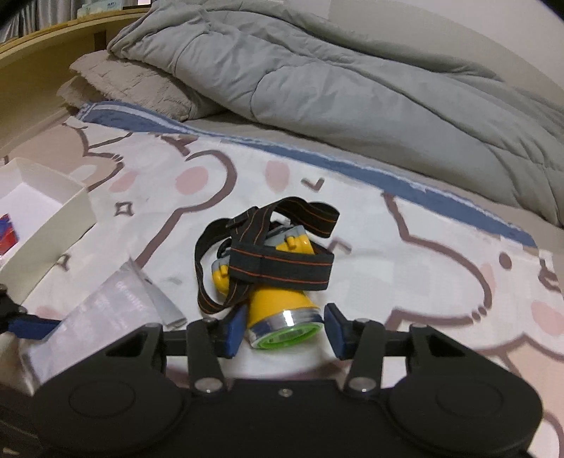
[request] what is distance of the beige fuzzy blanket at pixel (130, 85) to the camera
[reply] Roughly 40.2 cm.
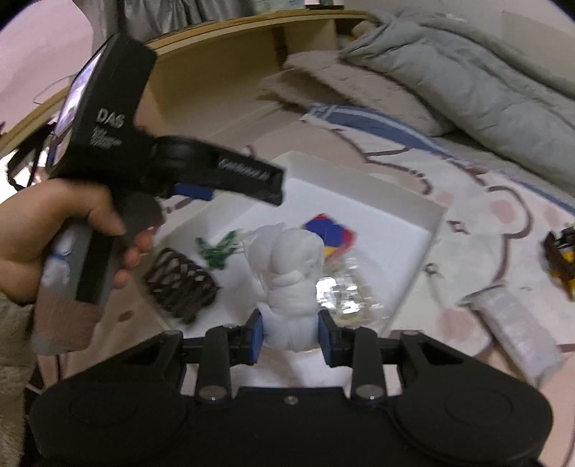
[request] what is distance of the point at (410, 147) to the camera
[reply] Roughly 46.4 cm.
